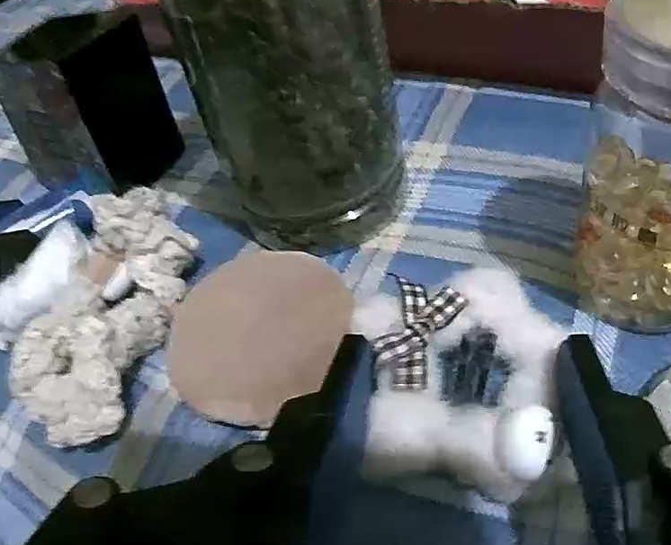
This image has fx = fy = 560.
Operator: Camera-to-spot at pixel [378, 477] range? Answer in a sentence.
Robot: The distance from the camera to the spot at pixel [378, 477] is 11.9 centimeters.
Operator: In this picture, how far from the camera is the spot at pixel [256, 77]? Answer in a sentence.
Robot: The spot at pixel [256, 77] appears at a camera distance of 12.7 centimeters.
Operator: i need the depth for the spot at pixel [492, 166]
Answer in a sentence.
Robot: The image puts the spot at pixel [492, 166] at a depth of 17.8 centimeters.
